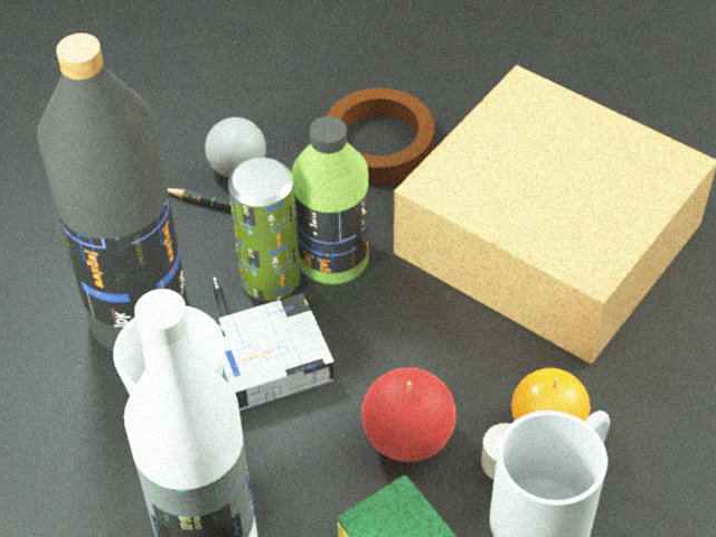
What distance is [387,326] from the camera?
1.196 metres

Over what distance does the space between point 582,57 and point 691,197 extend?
27.6 centimetres

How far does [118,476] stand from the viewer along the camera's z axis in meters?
1.106

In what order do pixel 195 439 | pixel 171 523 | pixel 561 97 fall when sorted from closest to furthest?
1. pixel 195 439
2. pixel 171 523
3. pixel 561 97

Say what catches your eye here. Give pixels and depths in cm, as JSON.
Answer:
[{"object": "plug", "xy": [220, 300], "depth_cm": 120.6}, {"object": "mug", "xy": [549, 472], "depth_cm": 108.6}, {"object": "box", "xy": [552, 210], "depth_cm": 116.3}]

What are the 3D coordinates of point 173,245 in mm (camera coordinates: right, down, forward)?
(-150, -19, 1123)

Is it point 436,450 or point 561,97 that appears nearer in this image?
point 436,450

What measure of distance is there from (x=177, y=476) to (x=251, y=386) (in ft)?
0.711

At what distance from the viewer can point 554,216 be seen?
3.802ft

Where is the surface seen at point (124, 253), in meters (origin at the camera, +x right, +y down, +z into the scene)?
(-0.182, -0.012, 1.075)

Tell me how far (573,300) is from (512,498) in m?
0.199

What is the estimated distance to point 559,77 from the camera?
4.546 ft

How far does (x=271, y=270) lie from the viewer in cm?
117.7

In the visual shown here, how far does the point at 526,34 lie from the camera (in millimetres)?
1427

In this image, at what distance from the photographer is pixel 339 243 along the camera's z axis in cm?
118.3

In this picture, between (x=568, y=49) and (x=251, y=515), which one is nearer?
(x=251, y=515)

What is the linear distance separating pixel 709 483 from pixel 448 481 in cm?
20.6

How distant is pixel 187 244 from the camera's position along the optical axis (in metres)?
1.257
